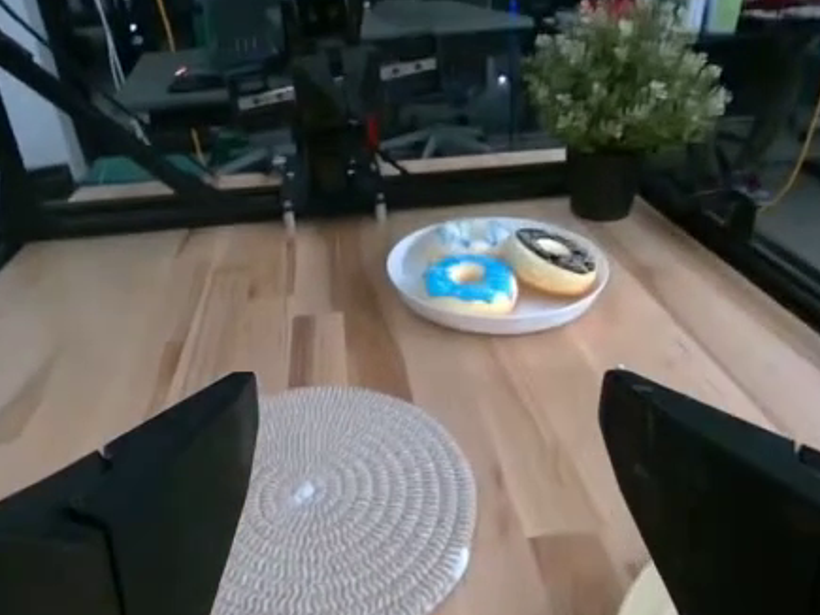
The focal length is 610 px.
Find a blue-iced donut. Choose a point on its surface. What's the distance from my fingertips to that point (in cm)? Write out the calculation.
Where the fingertips would meet: at (439, 395), depth ≈ 10.9 cm
Blue-iced donut: at (468, 280), depth ≈ 50.8 cm
Forward = object depth - fingertip depth = 50.8 - 10.9 = 39.9 cm
Right of the fingertips ≈ 6.2 cm
Down from the fingertips ≈ -2.8 cm
Straight-line distance = √(forward² + right² + down²) = √(39.9² + 6.2² + (-2.8)²) = 40.5 cm
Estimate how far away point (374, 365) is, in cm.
46.1
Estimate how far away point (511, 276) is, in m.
0.503
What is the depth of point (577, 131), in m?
0.594
